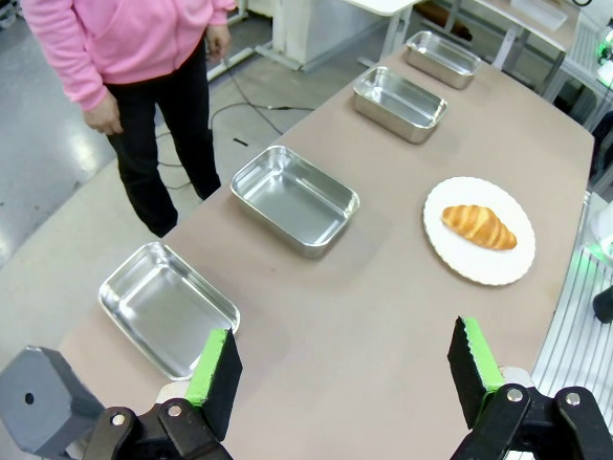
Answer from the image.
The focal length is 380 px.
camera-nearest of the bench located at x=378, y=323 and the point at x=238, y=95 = bench located at x=378, y=323
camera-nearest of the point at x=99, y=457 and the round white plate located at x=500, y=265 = point at x=99, y=457
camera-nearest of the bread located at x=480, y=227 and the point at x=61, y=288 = bread located at x=480, y=227
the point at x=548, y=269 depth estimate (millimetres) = 609
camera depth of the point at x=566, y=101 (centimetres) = 222.1
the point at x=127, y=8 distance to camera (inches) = 24.6
